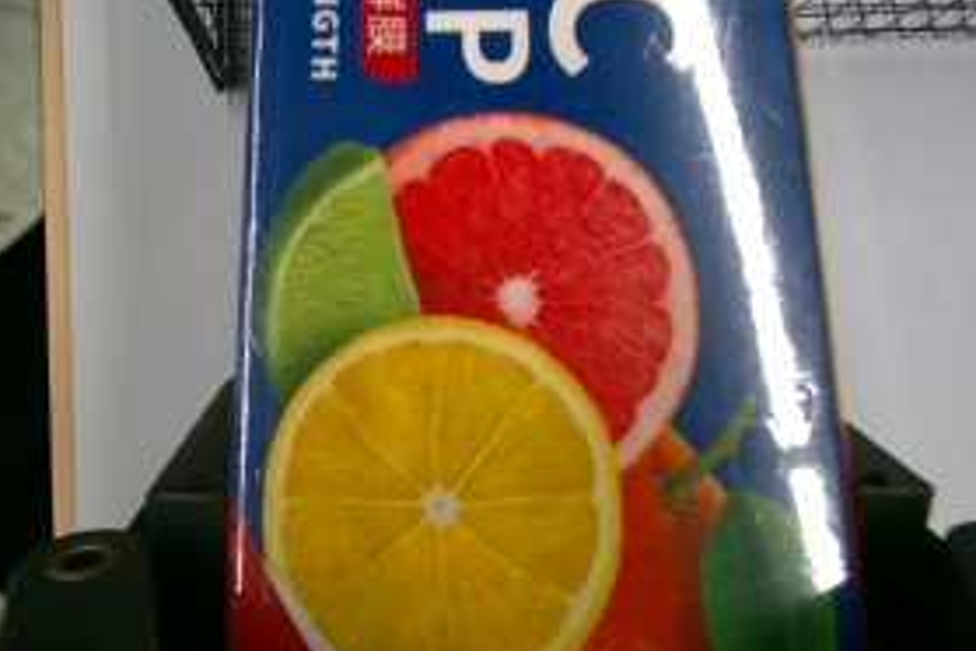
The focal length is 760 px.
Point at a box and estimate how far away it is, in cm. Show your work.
Pixel: (543, 568)
Edge pixels: (243, 356), (827, 356)
Size in pixels = 827 - 243 = 584 px
True size ~ 5.7 cm
Depth = focal length * true size / size in pixels = 760 * 5.7 / 584 = 7.4 cm
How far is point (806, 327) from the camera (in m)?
0.074
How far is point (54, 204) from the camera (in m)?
0.288
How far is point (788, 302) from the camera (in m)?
0.074
